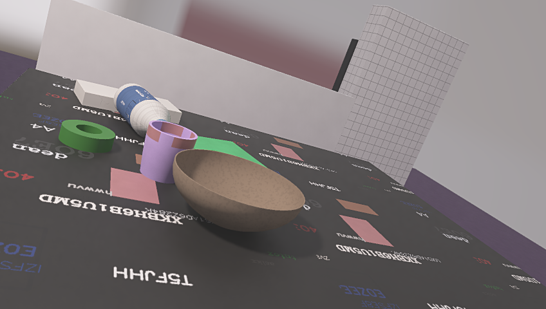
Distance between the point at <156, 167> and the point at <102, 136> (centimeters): 9.1 cm
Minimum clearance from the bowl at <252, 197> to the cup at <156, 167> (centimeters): 0.8 cm
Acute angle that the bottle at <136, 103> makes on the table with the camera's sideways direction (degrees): 55 deg
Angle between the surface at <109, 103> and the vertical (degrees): 0 deg
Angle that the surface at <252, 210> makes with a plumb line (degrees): 5 deg
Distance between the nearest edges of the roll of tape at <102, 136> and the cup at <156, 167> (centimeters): 4.9 cm
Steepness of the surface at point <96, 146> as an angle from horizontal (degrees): 90 deg
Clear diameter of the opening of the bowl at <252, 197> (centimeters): 15.0 cm
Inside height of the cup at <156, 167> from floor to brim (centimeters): 5.6 cm
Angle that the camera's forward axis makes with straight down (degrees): 76 deg
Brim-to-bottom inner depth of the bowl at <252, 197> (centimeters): 4.9 cm
